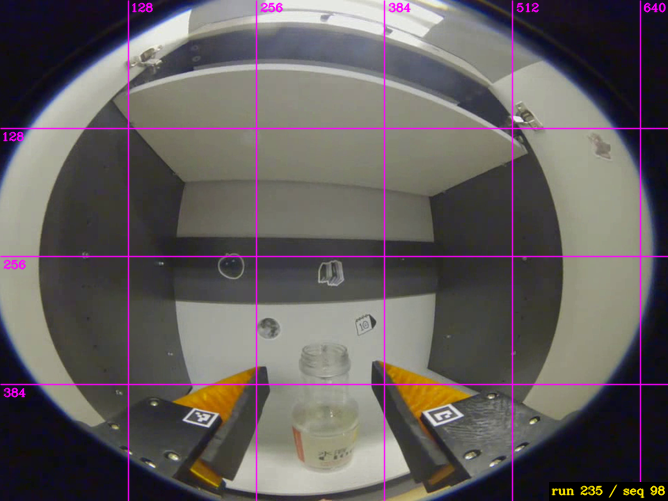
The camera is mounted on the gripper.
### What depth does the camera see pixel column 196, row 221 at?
Approximately 315 mm.

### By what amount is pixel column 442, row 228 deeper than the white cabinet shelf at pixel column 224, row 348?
Approximately 113 mm.

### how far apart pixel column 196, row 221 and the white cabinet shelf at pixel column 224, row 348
Approximately 248 mm.

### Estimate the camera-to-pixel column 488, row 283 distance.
Approximately 300 mm.

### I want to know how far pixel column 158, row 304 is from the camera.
Approximately 236 mm.

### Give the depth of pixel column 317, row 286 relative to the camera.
Approximately 362 mm.

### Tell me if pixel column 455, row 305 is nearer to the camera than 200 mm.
No.

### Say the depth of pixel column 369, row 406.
Approximately 365 mm.

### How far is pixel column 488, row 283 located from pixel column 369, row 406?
Approximately 369 mm.

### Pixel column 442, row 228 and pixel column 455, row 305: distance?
Approximately 179 mm.

